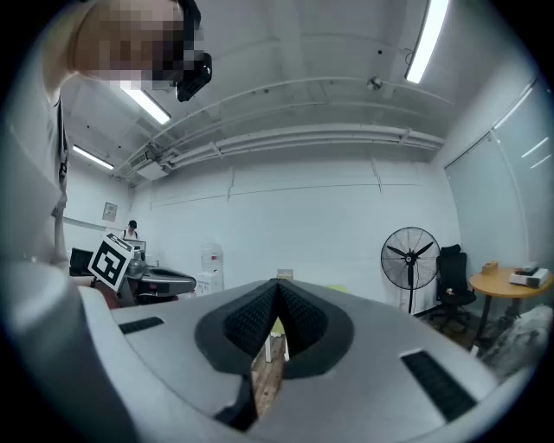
(1) How far back from the lens is the surface at (370,164)?
Solution: Approximately 188 cm.
(2) Estimate how far from the lens the surface at (359,172) is.
Solution: Approximately 189 cm.
(3) What's the range from the camera to the surface at (208,205)?
Solution: Approximately 234 cm.
